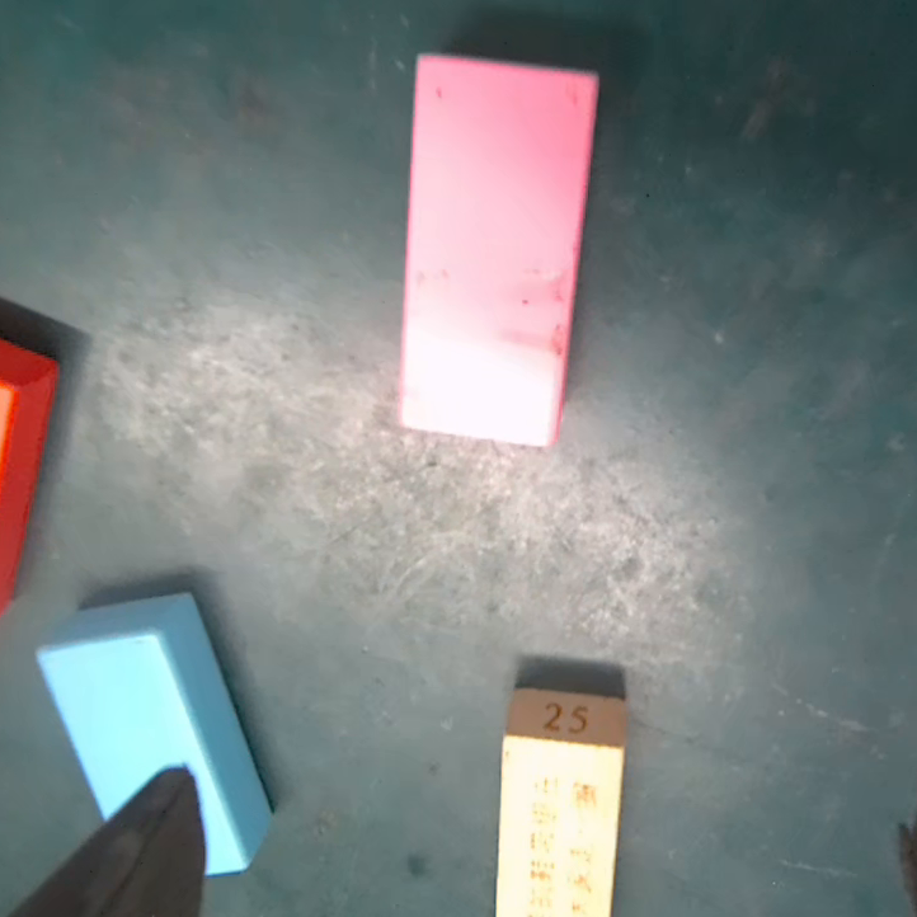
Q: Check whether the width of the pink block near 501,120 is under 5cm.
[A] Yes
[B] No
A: [A]
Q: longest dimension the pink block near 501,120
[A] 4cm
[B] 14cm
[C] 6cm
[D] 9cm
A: [C]
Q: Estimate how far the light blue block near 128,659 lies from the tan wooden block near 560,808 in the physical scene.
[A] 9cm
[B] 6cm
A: [A]
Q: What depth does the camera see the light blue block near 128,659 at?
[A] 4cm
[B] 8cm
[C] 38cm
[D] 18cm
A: [D]
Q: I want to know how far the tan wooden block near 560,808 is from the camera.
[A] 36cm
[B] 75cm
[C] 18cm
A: [C]
